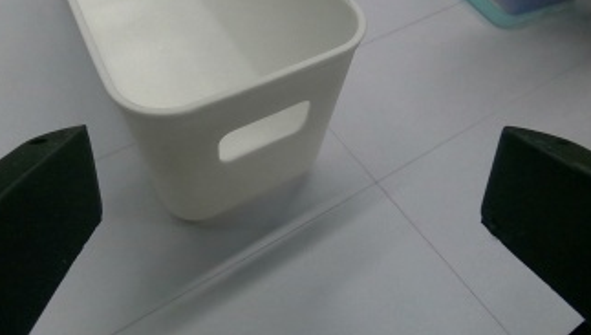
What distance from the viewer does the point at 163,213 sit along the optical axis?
0.660ft

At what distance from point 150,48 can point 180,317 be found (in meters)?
0.18

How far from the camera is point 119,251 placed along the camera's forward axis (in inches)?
7.38

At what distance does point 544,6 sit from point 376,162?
205 mm

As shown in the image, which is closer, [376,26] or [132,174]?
[132,174]

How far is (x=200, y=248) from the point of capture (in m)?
0.19

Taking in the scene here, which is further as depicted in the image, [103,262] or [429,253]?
[429,253]

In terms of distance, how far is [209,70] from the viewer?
257 mm

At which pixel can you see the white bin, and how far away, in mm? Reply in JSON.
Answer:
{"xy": [191, 158], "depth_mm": 144}

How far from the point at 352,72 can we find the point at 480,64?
0.298ft

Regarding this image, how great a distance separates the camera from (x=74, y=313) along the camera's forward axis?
6.67 inches

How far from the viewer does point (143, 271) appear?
183mm

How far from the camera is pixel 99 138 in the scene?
0.22 m

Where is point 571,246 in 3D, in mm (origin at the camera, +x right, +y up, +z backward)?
(46, -13, -69)

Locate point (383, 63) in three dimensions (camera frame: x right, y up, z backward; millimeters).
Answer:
(59, 71, -277)

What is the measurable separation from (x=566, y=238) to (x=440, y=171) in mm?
167

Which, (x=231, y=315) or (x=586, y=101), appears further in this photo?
(x=586, y=101)

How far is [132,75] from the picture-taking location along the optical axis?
24.9 cm
